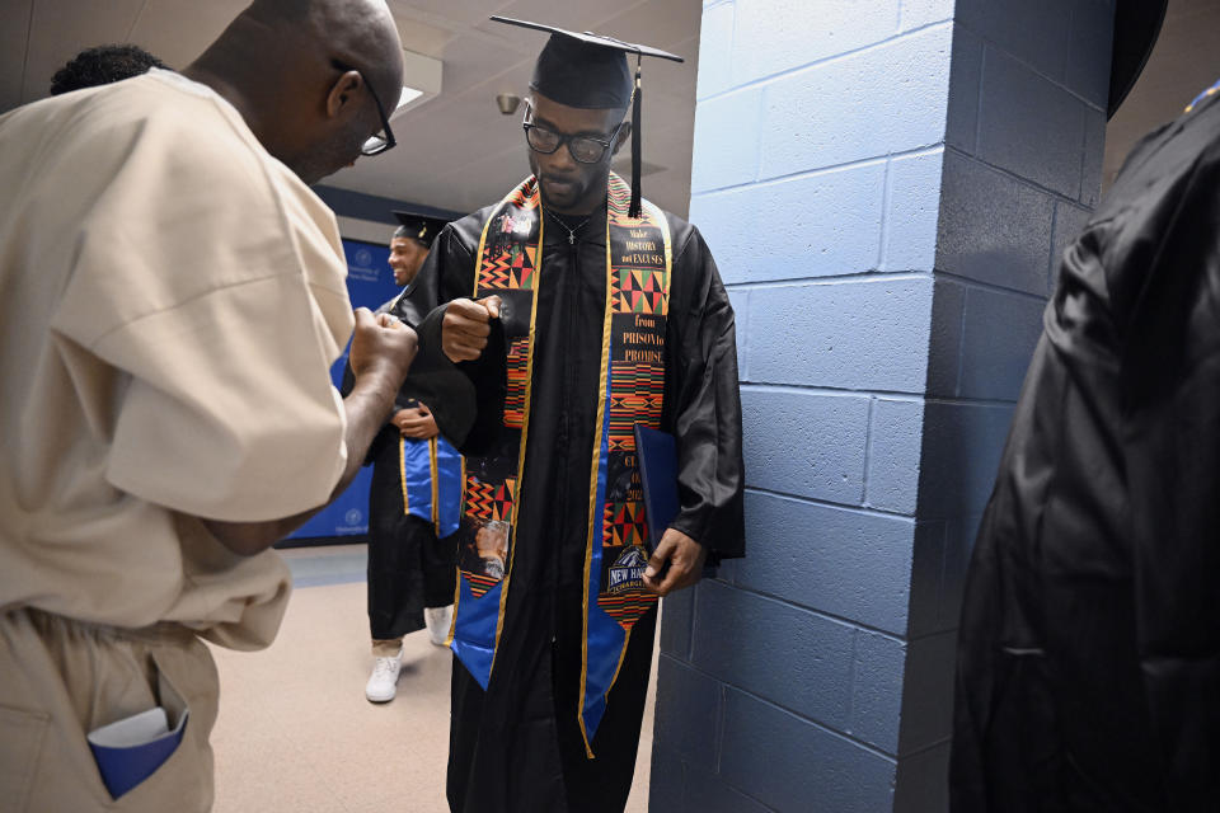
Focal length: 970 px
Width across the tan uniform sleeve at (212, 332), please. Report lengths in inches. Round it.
Roughly 10 inches

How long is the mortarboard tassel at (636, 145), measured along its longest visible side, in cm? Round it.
Roughly 26 centimeters

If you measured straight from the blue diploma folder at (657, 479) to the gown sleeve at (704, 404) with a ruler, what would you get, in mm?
Roughly 141 millimeters

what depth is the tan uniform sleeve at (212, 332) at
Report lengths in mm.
Roughly 815 millimeters

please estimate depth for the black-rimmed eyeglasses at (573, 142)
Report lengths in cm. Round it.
Roughly 159 centimeters

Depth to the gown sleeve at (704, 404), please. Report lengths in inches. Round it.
Roughly 60 inches

